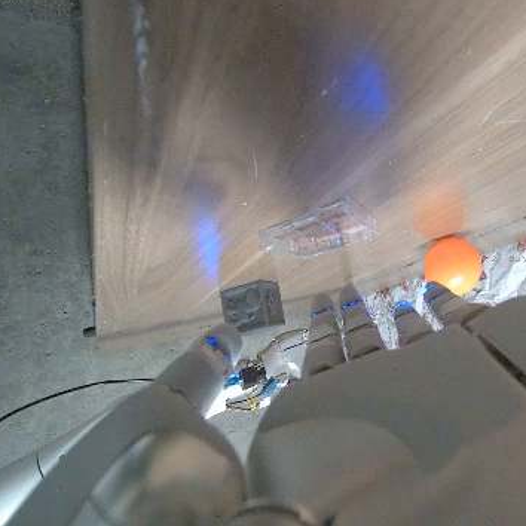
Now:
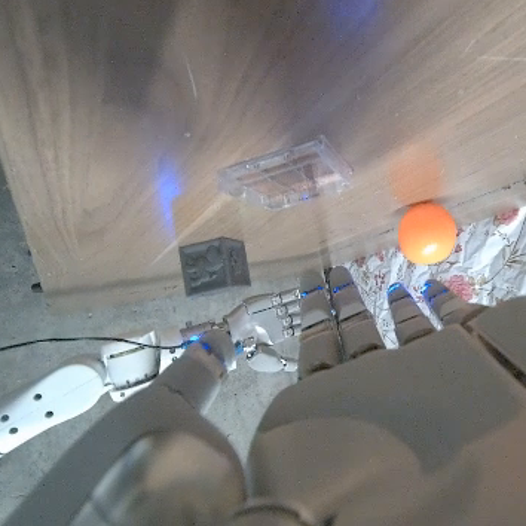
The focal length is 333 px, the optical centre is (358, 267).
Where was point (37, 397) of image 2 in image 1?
hidden
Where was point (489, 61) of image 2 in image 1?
[506, 124]
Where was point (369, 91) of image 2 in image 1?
[399, 157]
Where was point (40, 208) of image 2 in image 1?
[114, 269]
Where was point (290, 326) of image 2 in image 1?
hidden
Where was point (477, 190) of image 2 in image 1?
[500, 222]
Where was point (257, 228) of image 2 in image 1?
[290, 271]
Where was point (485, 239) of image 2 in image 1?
[510, 266]
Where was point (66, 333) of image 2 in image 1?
[110, 374]
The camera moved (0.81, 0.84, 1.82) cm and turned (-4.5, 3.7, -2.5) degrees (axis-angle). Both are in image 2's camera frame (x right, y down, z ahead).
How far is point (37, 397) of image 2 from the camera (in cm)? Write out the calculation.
In image 1: hidden, so can't triangulate
Estimated depth ~ 41.4 cm
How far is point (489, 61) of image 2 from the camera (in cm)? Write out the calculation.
In image 1: (506, 124)
Lens distortion: small, but non-square pixels can throw off triangulation
Estimated depth ~ 15.1 cm
